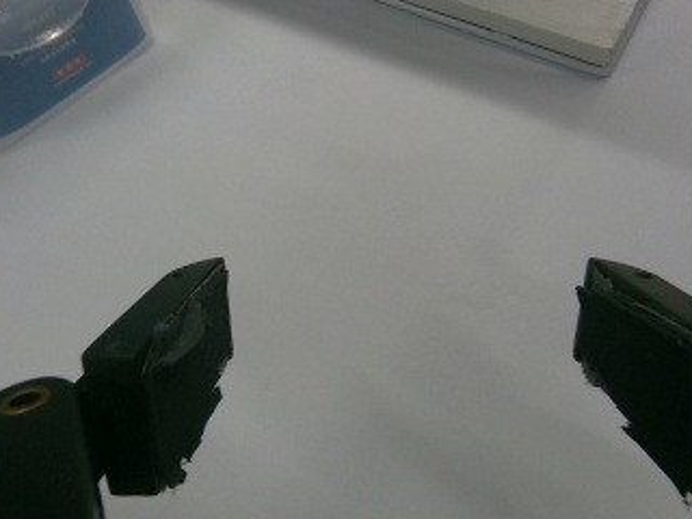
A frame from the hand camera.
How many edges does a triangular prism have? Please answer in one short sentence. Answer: A triangular prism has nine edges.
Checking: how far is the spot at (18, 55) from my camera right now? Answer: 22.0 cm from the camera.
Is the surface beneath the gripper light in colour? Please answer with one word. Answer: Yes
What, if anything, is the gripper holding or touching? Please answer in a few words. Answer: Nothing; it is empty.
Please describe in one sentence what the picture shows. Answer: Two dark, worn gripper fingers are spread apart over a plain whitish surface, with part of a blue item at the upper left and the corner of a pale, flat-sided object at the top right.
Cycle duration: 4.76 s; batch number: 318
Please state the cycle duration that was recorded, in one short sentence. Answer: The recorded cycle duration is 4.76 s.
